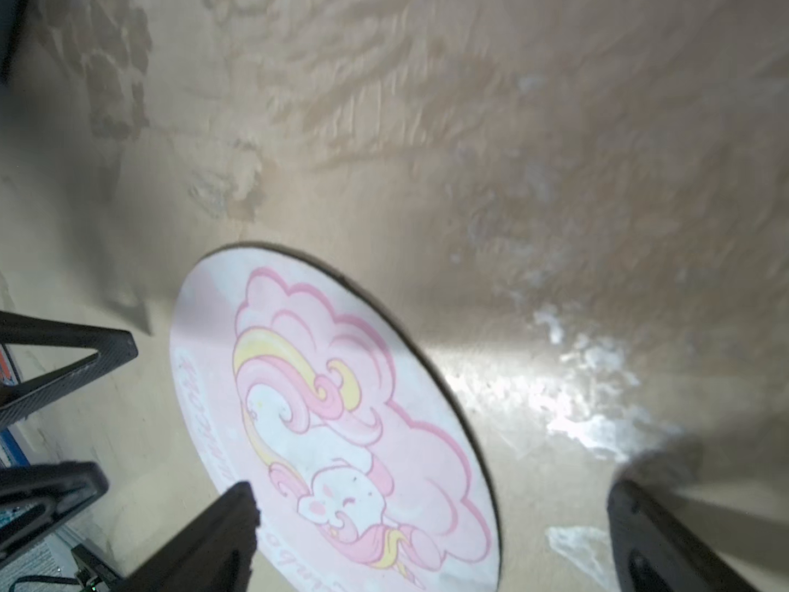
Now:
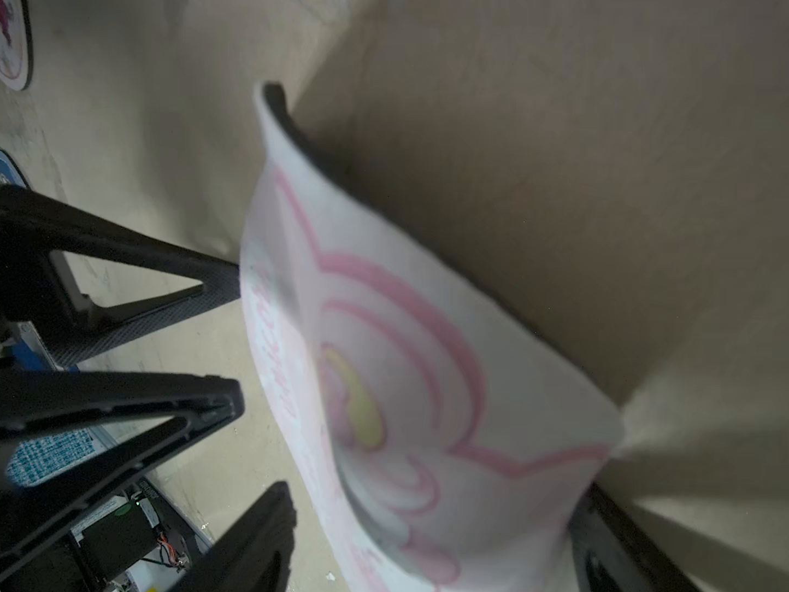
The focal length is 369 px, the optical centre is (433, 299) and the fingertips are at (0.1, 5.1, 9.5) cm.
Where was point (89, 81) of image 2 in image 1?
[38, 219]
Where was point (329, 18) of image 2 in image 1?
[215, 213]
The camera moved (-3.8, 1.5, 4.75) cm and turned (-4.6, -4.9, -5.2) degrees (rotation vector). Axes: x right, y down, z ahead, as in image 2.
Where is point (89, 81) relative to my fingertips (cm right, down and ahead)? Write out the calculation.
Match in image 1: (38, 219)
Lens distortion: small, but non-square pixels can throw off triangulation
Depth ≈ 16.4 cm
Right of the camera ≈ -15.4 cm
Down from the camera ≈ -9.0 cm
From the fingertips = (right, down, depth) - fingertips = (-15.4, -9.0, 16.4) - (0.1, 5.1, 9.5) = (-15.5, -14.1, 6.9) cm
Between the fingers? no
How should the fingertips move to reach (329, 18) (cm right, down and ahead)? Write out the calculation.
Match in image 1: (215, 213)
Lens distortion: small
Corrected for the turn = (215, 213) rotated by (4.6, 4.9, 5.2) degrees = (261, 168)
Parallax in y = 168 - 18 = 150 px
Pixels from centre = 168 - 299 = -131 px
Depth = (focal length · move down - pixels from centre · move ahead) / parallax = (369 · 1.5 - (-131) · 4.75) / 150 = (553.5 - (-622.25)) / 150 = 1175.75 / 150 = 7.8 cm
Right of the camera ≈ -2.2 cm
Down from the camera ≈ -5.6 cm
From the fingertips = (right, down, depth) - fingertips = (-2.2, -5.6, 7.8) - (0.1, 5.1, 9.5) = (-2.3, -10.7, -1.7) cm
Between the fingers? no
